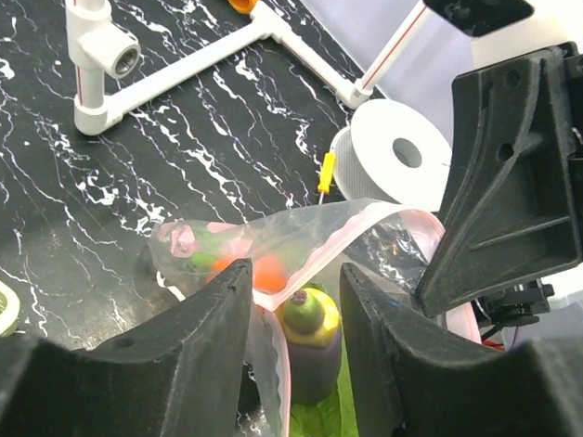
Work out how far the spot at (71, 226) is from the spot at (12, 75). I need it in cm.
They're about 20.3 cm apart.
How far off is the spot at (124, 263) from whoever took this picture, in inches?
Its depth is about 16.7 in.
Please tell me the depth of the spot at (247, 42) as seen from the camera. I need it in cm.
63.6 cm.
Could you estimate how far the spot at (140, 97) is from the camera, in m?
The camera is 0.499 m from the spot at (140, 97).
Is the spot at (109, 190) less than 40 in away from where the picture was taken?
Yes
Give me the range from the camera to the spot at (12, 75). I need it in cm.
46.6 cm.
